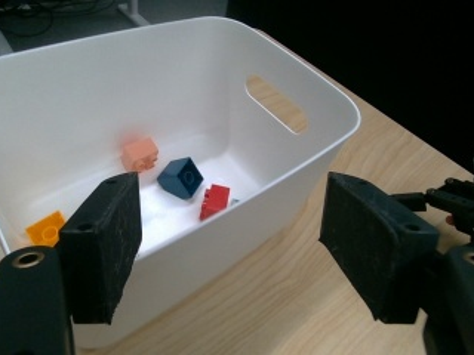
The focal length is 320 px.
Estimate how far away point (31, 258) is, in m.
0.069
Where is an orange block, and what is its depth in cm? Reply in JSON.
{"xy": [139, 157], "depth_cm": 33.1}
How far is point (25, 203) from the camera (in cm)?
30.0
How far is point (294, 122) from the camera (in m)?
0.460
